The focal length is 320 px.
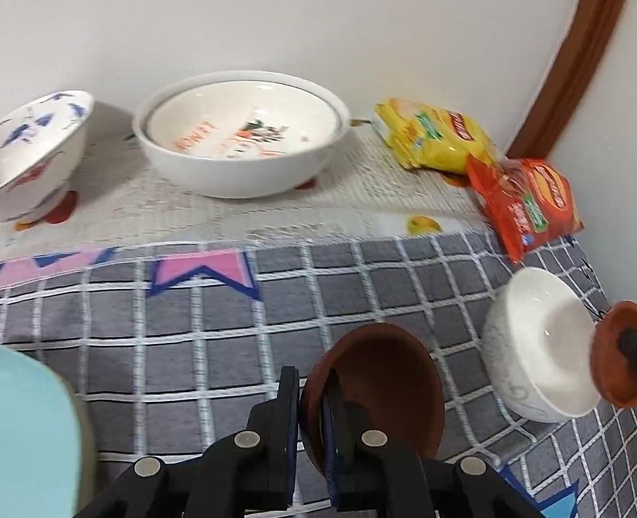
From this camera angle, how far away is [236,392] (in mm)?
178

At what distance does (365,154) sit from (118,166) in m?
0.279

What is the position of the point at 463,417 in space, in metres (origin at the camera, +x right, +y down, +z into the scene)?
(0.105, 0.109, 0.192)

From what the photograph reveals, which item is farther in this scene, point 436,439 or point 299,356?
point 299,356

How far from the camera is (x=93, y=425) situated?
14.0 centimetres

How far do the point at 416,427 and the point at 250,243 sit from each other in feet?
0.576

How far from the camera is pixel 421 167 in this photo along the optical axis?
37.4 centimetres

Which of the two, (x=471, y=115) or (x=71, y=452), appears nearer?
(x=71, y=452)

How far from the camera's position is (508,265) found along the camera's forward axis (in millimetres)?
296

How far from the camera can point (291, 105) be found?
329 mm

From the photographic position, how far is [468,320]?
24.4 centimetres

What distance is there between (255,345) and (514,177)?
305 millimetres

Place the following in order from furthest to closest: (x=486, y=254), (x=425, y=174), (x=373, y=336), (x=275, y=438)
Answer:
(x=425, y=174), (x=486, y=254), (x=373, y=336), (x=275, y=438)

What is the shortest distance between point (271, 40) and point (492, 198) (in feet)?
0.989

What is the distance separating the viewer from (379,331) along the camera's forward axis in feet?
0.394

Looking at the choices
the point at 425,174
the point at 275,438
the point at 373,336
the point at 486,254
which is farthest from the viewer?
the point at 425,174

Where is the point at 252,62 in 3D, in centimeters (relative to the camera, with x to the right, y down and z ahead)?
(-7.4, -23.5, 32.7)

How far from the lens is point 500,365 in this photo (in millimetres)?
181

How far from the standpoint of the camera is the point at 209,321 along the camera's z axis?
203mm

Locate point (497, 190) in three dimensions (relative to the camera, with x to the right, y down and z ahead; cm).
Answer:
(18.7, -7.7, 29.7)

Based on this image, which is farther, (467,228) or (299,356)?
(467,228)

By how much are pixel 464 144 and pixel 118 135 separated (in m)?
0.430

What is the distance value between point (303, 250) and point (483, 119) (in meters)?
0.457
